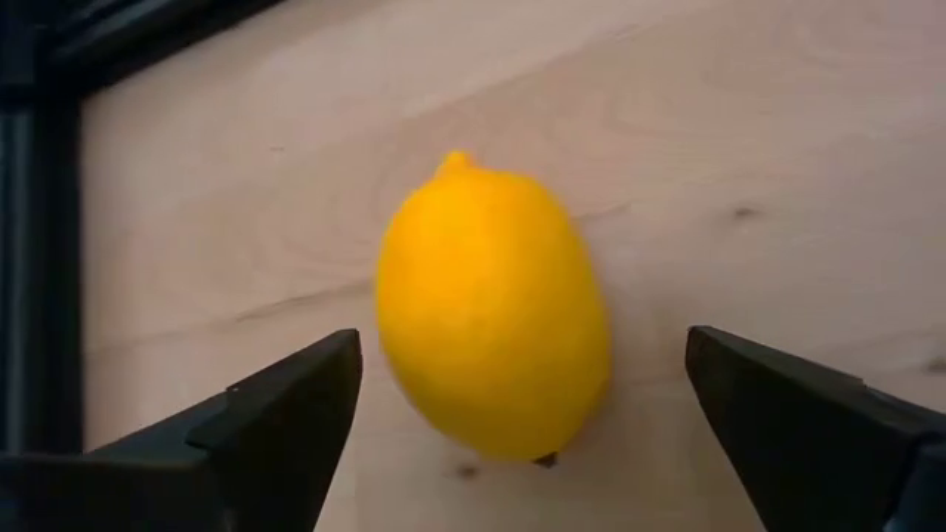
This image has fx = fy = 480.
Q1. In your own frame, how far and which ways do you need to move to touch the lemon?
A1. My fingers reach the lemon once I move 0.007 m to the left, 0.020 m up and 0.018 m back.

